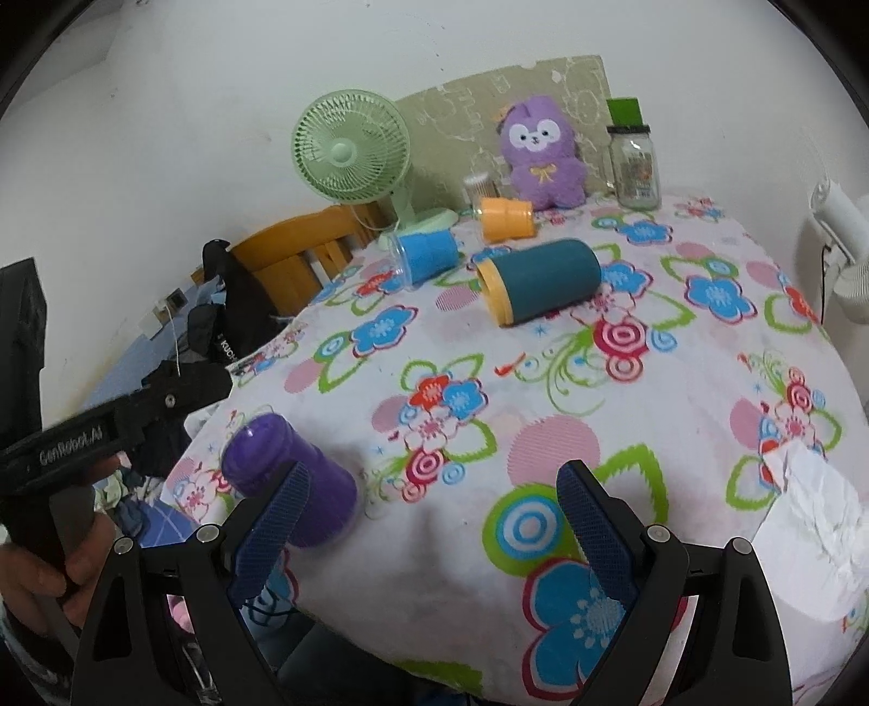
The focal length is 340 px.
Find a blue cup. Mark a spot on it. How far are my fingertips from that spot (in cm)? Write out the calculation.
Where the fingertips would meet: at (435, 463), depth ≈ 12.9 cm
Blue cup: at (421, 256), depth ≈ 40.4 cm
Forward = object depth - fingertip depth = 40.4 - 12.9 = 27.5 cm
Right of the fingertips ≈ -1.5 cm
Down from the fingertips ≈ -18.2 cm
Straight-line distance = sqrt(forward^2 + right^2 + down^2) = sqrt(27.5^2 + (-1.5)^2 + (-18.2)^2) = 33.0 cm
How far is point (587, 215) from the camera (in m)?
0.447
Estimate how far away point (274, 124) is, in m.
0.615
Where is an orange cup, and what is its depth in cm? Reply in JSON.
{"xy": [505, 219], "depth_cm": 41.9}
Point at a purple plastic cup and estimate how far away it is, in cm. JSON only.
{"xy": [266, 442], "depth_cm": 17.2}
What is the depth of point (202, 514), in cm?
25.0
